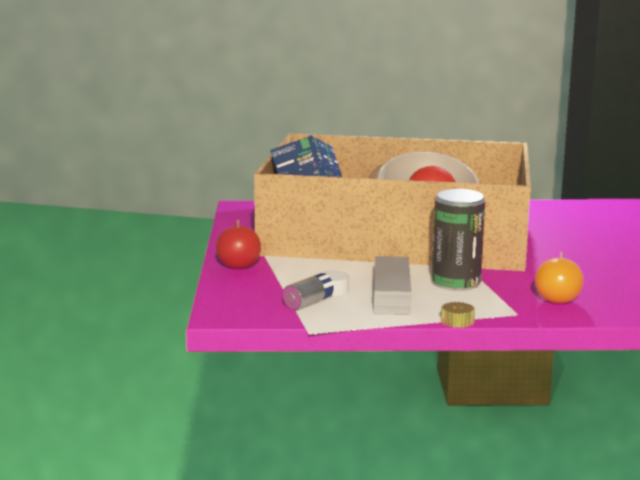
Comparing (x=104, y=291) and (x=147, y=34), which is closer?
(x=104, y=291)

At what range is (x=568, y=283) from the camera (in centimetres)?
135.8

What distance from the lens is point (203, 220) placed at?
458.1 cm

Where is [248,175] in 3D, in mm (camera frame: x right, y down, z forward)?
(-296, -267, 4502)

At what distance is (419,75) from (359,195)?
2767 millimetres

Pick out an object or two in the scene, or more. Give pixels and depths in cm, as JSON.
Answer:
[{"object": "gear", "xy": [457, 314], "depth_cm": 130.8}, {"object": "battery", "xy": [308, 291], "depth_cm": 135.6}]

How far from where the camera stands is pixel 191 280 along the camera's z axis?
12.794 feet

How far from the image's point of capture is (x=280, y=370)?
3.191 meters

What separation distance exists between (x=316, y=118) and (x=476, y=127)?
0.638m

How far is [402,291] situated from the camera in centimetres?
134.0

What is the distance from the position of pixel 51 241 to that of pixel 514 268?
310.7 centimetres

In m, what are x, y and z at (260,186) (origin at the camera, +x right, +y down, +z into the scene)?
(-0.083, -0.075, 1.525)

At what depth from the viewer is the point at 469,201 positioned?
139.0 centimetres

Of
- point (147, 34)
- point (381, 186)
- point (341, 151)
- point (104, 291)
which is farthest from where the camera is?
point (147, 34)

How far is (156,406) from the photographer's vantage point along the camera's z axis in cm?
297.1

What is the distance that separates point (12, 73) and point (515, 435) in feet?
9.307

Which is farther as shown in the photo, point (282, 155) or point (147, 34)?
point (147, 34)

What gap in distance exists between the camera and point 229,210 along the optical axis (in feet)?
5.806
